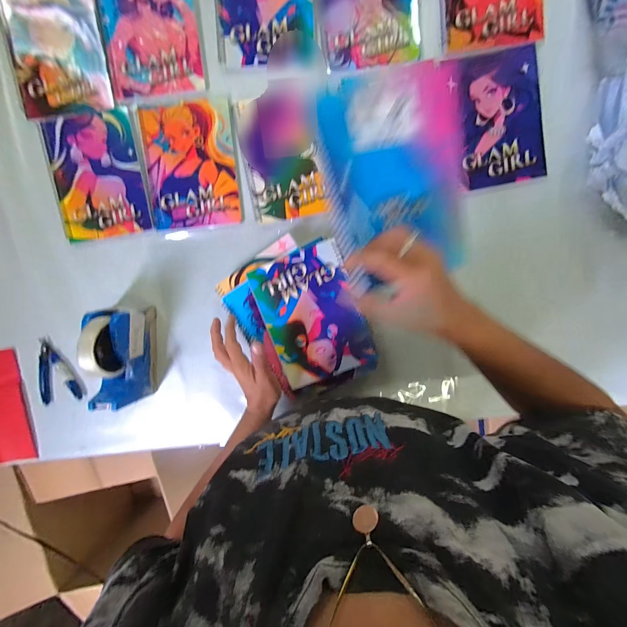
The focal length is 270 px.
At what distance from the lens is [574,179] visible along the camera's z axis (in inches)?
16.20

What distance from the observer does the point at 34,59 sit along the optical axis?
425 mm

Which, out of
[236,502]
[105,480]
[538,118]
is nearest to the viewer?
[236,502]

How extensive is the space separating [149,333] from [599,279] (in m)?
0.760

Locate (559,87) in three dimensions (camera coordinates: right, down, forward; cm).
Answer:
(37.9, -34.9, 41.3)

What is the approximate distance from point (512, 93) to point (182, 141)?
524mm

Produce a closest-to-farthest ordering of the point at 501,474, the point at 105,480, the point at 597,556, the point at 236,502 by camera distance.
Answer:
the point at 597,556 → the point at 501,474 → the point at 236,502 → the point at 105,480

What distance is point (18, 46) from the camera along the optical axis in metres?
0.422

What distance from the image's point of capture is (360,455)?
0.238m

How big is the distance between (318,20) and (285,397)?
23.12 inches

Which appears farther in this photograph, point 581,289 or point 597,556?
point 581,289

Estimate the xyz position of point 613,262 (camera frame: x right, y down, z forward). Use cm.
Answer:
(47.6, -8.1, 42.5)

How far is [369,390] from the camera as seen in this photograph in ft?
1.550

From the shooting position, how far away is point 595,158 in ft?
1.266

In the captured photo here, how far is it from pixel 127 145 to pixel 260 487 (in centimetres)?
53.6

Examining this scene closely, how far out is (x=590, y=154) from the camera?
39.0 centimetres

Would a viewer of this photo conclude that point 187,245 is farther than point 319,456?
Yes

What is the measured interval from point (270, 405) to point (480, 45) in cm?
62.3

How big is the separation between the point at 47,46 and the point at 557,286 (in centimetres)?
89.9

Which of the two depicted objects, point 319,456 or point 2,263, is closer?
point 319,456

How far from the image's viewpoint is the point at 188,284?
0.469 metres

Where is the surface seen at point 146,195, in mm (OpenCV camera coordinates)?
(-277, -196, 444)

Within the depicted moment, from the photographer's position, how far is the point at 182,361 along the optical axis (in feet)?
1.575
